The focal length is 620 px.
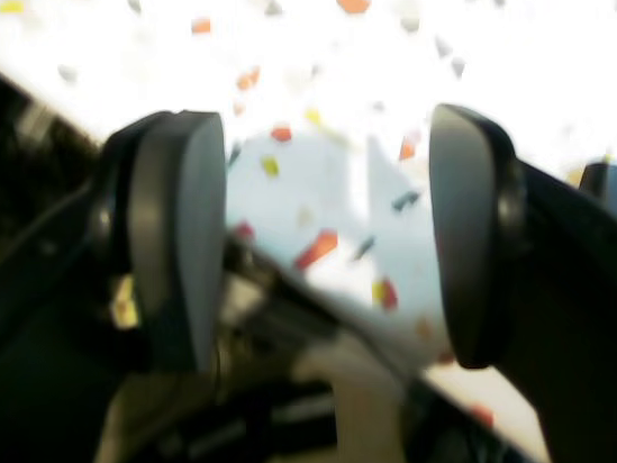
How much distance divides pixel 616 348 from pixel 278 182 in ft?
0.625

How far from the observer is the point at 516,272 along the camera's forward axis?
9.0 centimetres

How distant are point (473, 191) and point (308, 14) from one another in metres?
0.174

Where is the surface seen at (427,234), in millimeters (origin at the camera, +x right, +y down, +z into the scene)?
(51, 1, 262)

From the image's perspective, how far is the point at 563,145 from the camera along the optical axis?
0.879 ft

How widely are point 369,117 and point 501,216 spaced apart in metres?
0.174

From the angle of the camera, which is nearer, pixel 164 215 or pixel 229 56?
pixel 164 215

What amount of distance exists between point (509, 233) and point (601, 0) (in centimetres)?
23.0

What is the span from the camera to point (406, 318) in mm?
264

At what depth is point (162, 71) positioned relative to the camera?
0.243 metres

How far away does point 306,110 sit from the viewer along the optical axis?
25.1 cm

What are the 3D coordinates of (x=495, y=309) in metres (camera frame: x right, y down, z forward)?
(0.028, 0.011, 0.093)

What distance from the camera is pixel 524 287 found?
9.1 centimetres

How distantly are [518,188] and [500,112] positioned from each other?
188 millimetres

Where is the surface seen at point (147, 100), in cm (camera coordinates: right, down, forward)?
(-6.4, -5.3, 24.3)

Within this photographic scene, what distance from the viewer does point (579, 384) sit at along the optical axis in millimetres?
80

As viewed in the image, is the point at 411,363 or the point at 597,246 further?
the point at 411,363

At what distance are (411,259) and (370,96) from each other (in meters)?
0.071

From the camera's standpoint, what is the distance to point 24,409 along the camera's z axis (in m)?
0.073

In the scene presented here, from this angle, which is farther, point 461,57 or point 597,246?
point 461,57

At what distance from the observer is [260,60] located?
9.72 inches
